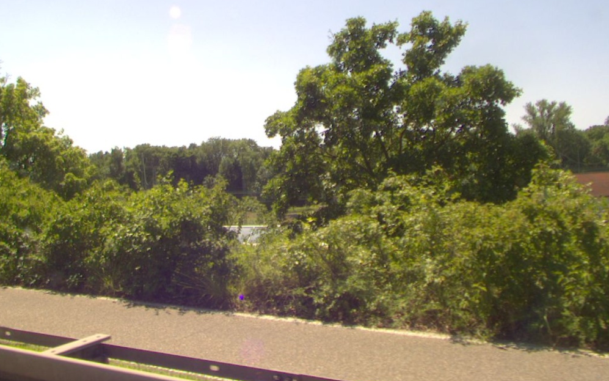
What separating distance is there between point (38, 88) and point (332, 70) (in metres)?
7.84

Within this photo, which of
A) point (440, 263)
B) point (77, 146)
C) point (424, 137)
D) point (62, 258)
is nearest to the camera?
point (440, 263)

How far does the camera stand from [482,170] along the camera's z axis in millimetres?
11664

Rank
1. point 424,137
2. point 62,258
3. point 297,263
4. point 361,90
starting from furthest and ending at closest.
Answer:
point 424,137 → point 361,90 → point 62,258 → point 297,263

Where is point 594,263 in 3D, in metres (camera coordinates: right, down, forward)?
(2.66, 0.65, 6.07)

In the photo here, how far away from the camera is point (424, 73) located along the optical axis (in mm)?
13519

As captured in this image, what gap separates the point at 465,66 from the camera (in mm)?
12348

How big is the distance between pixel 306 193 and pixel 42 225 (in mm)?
6595

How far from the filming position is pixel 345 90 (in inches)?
453

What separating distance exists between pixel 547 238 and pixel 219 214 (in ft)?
11.6

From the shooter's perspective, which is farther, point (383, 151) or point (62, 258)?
point (383, 151)

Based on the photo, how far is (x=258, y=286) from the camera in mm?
6579

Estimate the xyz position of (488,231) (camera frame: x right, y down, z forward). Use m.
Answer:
(1.64, 0.36, 5.77)

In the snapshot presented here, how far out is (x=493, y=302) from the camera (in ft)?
18.7

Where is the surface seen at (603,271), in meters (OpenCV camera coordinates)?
(2.58, 0.68, 5.72)

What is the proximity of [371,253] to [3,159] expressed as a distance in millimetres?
9704

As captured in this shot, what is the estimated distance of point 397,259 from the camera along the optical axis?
21.2ft

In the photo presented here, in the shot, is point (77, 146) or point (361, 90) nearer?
point (361, 90)

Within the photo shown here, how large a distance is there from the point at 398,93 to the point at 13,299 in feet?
27.1

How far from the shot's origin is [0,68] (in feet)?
45.0

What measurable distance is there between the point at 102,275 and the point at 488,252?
4626 mm

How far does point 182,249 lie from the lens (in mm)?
6886

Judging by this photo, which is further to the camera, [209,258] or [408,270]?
[209,258]
